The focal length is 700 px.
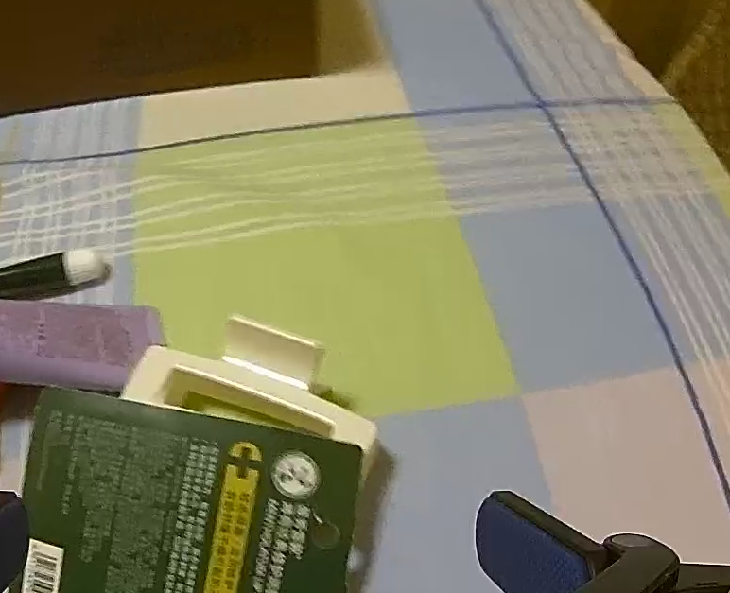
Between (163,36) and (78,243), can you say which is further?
(163,36)

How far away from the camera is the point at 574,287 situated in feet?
0.968

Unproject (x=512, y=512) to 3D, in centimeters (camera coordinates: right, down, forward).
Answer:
(2.7, 3.7, 11.8)

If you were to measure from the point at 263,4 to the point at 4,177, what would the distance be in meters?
0.162

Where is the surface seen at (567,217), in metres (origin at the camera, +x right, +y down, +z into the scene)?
(0.095, -0.037, 0.320)

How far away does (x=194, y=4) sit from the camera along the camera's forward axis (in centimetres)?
33.1

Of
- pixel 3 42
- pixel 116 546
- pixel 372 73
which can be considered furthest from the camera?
pixel 372 73

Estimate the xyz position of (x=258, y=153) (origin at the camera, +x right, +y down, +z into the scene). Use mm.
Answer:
(-51, -70, 340)

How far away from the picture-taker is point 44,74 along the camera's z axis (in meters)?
0.344

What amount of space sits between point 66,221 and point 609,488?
0.262 m

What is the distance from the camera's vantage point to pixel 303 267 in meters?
0.296

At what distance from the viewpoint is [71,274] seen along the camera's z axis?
0.277 m

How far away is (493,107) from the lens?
36.9cm

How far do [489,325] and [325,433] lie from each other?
91mm

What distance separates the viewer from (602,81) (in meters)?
0.390

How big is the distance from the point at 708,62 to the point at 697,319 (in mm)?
702

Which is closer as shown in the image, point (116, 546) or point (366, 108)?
point (116, 546)

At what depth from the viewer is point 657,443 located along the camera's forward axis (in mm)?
250

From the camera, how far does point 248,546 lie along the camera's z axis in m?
0.198

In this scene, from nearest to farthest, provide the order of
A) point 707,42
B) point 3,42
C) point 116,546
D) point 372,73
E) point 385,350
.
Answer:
point 116,546
point 385,350
point 3,42
point 372,73
point 707,42

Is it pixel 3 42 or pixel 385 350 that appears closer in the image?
pixel 385 350

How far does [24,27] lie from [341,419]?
0.264 m

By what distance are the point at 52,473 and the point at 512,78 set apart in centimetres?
31.6
